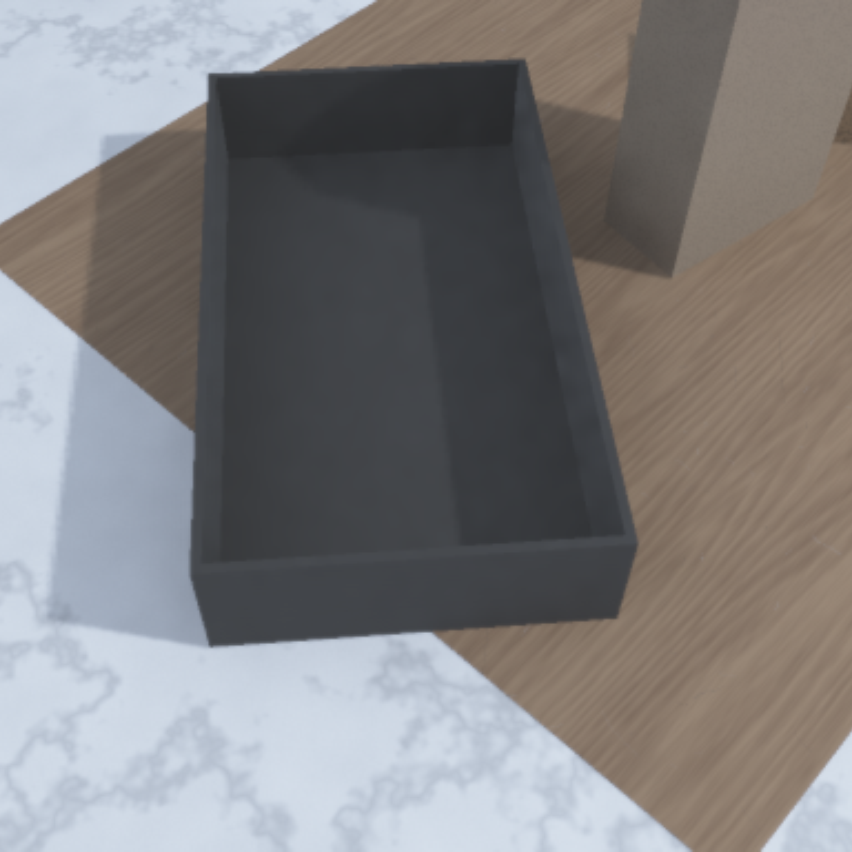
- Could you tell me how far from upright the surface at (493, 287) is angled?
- 90 degrees.
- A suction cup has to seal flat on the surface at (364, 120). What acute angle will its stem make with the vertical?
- 90 degrees.
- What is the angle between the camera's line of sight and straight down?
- 38 degrees.
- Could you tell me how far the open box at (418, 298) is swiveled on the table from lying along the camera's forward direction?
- 6 degrees.
